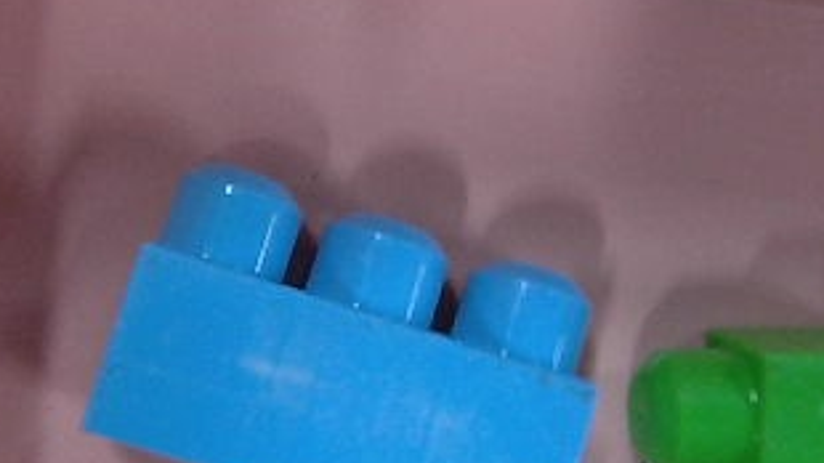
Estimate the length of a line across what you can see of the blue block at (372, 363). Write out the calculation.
Real size ≈ 9.3 cm
Endpoints: (129, 291), (587, 428)
Size in the image = sqrt((587 - 129)^2 + (428 - 291)^2) = 478 px
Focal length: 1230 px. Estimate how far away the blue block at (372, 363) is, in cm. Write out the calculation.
Depth = focal length * real size / size in the image = 1230 * 9.3 / 478 = 23.9 cm
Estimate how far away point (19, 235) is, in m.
0.264
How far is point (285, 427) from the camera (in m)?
0.239
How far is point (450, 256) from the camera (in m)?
0.274
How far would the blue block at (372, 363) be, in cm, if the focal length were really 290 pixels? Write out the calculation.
Depth = focal length * real size / size in the image = 290 * 9.3 / 478 = 5.6 cm
